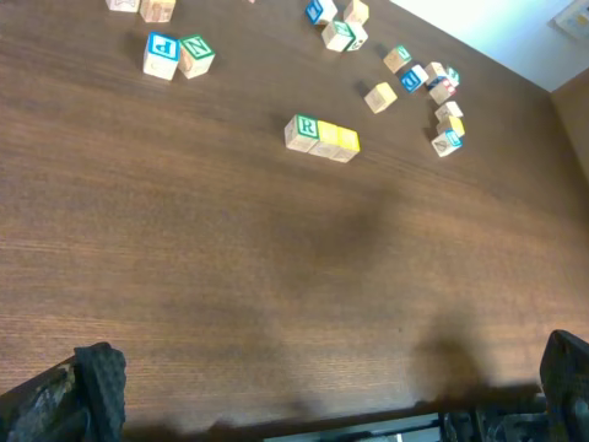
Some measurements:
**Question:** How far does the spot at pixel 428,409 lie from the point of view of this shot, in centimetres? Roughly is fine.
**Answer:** 44

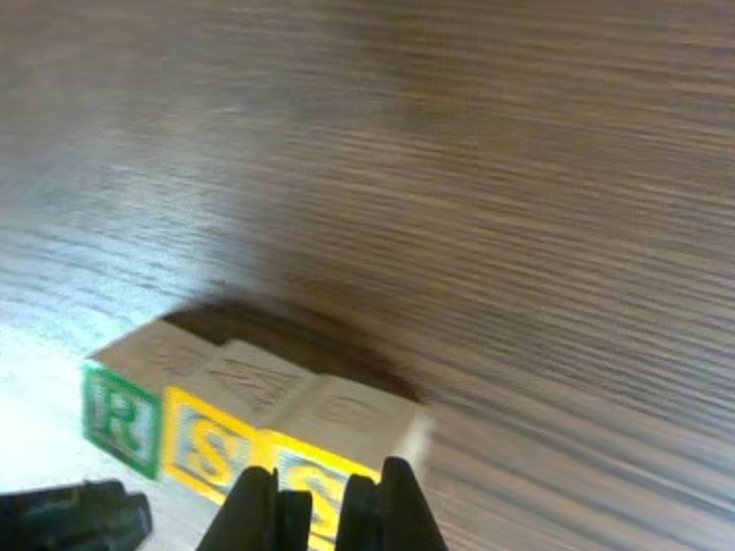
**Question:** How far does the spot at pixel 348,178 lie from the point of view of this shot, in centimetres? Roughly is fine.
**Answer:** 16

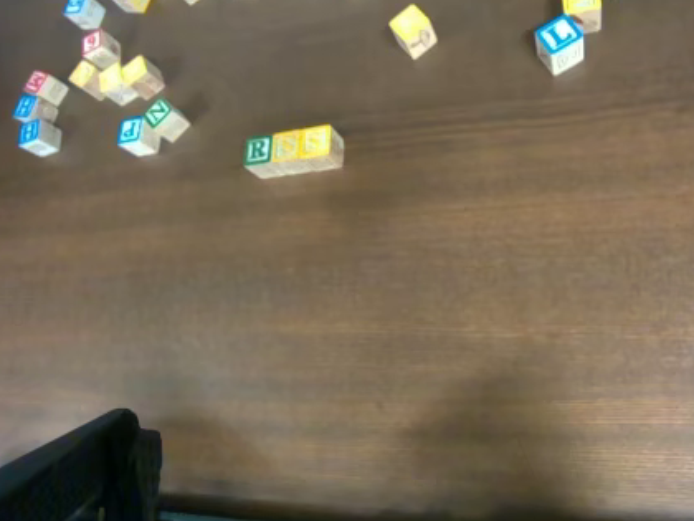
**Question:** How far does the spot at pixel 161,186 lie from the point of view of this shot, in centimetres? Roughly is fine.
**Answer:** 60

